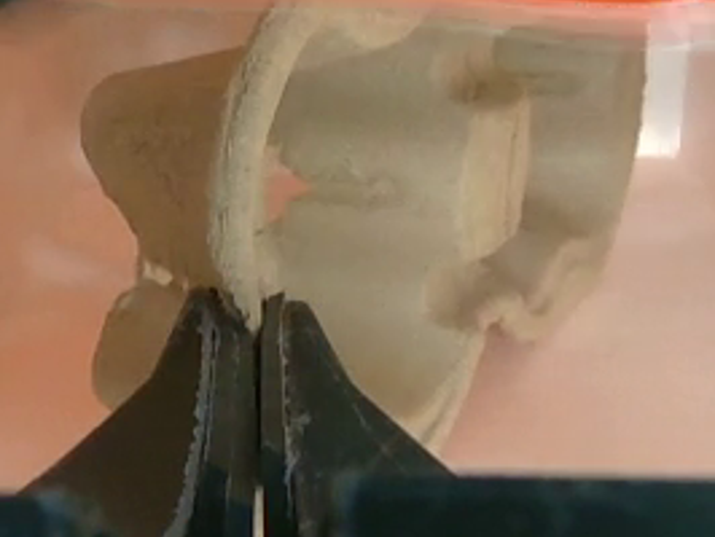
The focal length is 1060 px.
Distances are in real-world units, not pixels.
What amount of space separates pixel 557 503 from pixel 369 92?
0.150m

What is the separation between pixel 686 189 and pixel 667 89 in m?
0.034

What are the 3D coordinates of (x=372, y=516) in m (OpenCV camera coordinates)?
(0.000, 0.008, 0.036)

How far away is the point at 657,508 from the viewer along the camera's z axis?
35mm

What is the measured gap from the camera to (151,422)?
3.72 inches

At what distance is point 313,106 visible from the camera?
0.578ft

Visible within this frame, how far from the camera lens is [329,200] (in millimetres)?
184

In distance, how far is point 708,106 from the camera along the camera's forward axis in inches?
13.73

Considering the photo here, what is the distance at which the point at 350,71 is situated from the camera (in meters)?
0.177

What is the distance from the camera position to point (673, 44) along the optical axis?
346 millimetres

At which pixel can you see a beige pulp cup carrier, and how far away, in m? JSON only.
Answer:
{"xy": [409, 194], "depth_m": 0.189}

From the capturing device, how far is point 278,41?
0.136 metres

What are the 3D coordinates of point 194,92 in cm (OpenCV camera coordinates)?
(-2.3, -2.5, 14.7)
